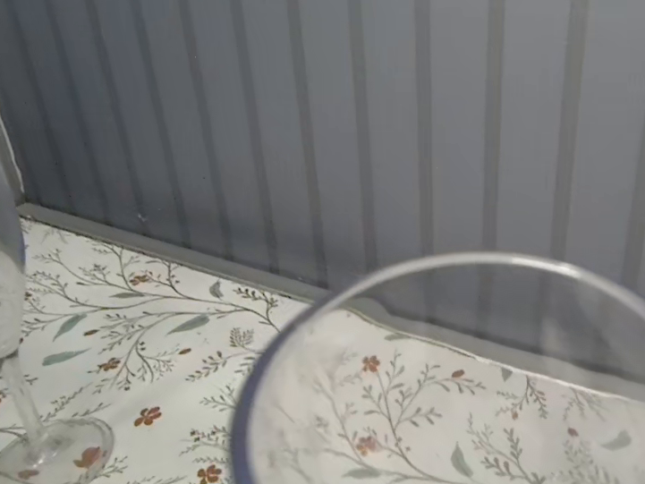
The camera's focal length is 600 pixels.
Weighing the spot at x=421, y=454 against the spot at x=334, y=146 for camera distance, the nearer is the spot at x=421, y=454.
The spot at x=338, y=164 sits 20.7 inches from the camera.
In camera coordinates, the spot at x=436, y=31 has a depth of 16.4 inches.
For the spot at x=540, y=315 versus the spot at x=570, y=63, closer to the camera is the spot at x=540, y=315.
